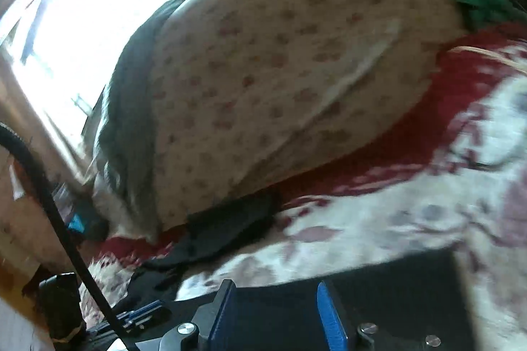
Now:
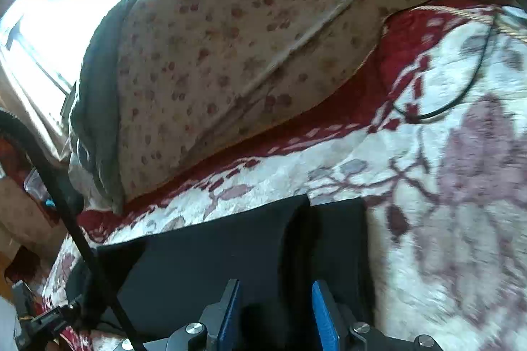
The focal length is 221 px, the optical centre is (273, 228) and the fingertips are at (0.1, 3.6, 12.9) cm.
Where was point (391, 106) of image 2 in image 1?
[449, 149]
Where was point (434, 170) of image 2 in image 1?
[497, 217]
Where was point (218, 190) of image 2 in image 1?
[292, 230]
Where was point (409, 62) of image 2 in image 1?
[463, 107]
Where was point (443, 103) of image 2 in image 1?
[502, 156]
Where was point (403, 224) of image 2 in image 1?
[479, 265]
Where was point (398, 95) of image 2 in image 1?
[455, 139]
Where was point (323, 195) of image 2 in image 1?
[414, 242]
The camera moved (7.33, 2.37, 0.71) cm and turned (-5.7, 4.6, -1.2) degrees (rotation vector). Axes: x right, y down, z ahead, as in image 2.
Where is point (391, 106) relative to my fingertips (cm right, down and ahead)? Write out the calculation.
Match in image 1: (449, 149)
Lens distortion: too large to triangulate
Depth ≈ 19.5 cm
Right of the camera ≈ 13.3 cm
Down from the camera ≈ -13.8 cm
From the fingertips = (right, down, depth) − fingertips = (13.3, -13.8, 19.5) − (0.1, 3.6, 12.9) = (13.2, -17.4, 6.6) cm
Would closing now pinch that exact spot? no
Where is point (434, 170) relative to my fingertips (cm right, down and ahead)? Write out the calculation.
Match in image 1: (497, 217)
Lens distortion: too large to triangulate
Depth ≈ 13.3 cm
Right of the camera ≈ 12.4 cm
Down from the camera ≈ -4.5 cm
From the fingertips = (right, down, depth) − fingertips = (12.4, -4.5, 13.3) − (0.1, 3.6, 12.9) = (12.3, -8.1, 0.4) cm
Would closing now pinch that exact spot? no
